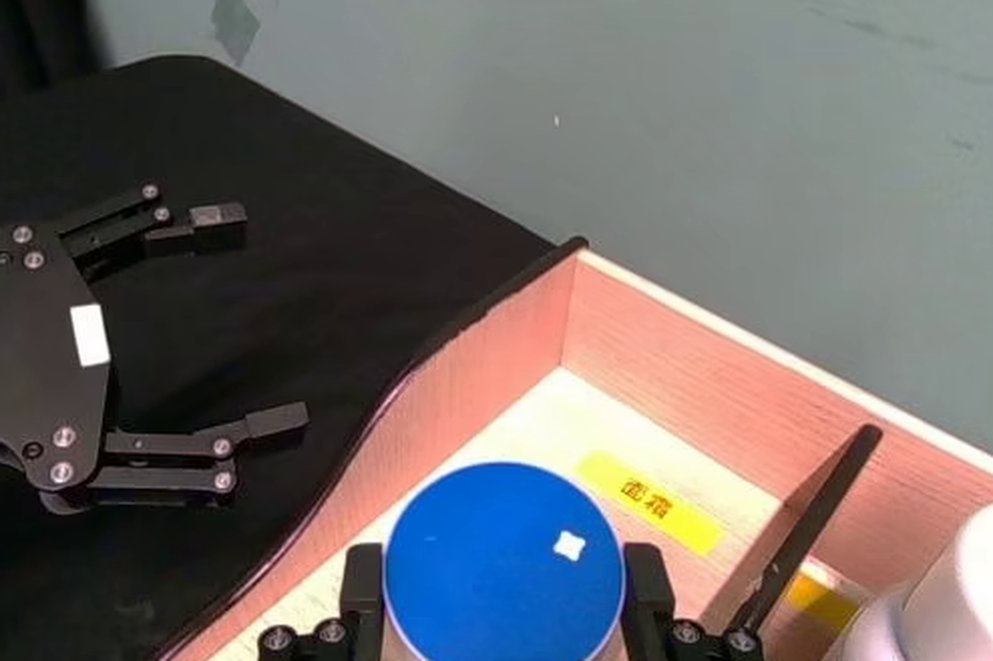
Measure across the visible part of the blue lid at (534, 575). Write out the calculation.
True size ≈ 4.6 cm
Edges: (384, 575), (622, 575)
Apparent size = 622 - 384 = 238 px
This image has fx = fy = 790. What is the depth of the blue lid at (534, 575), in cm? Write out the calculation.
Depth = focal length · true size / apparent size = 790 · 4.6 / 238 = 15.3 cm
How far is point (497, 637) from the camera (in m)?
0.145
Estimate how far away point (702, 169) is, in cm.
41.7
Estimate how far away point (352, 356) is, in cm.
42.8
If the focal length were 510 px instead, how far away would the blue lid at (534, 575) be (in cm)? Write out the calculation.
Depth = focal length · true size / apparent size = 510 · 4.6 / 238 = 9.9 cm
